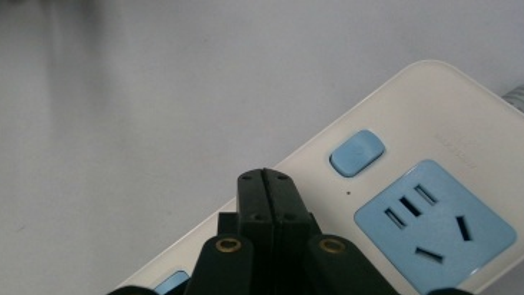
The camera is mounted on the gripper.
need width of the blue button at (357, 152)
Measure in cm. About 1.2 centimetres across.
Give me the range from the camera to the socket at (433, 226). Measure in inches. Maybe 3.8 inches.
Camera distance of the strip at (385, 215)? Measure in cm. About 10.2 centimetres.
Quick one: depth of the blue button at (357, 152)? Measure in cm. 11.1 centimetres from the camera.
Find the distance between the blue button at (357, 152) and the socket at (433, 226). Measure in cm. roughly 3.3 centimetres
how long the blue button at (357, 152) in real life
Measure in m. 0.019 metres or so.
